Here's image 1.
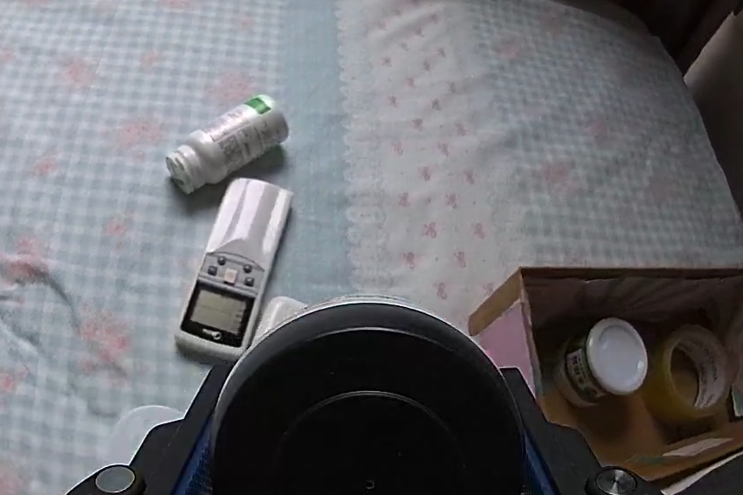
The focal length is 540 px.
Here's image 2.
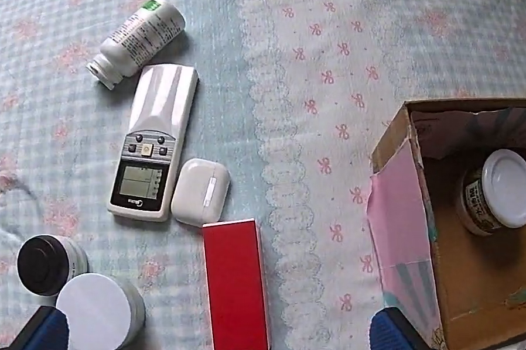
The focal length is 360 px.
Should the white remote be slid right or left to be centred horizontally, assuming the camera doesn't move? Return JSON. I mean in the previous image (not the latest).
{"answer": "right"}
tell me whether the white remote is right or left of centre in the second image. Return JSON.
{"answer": "left"}
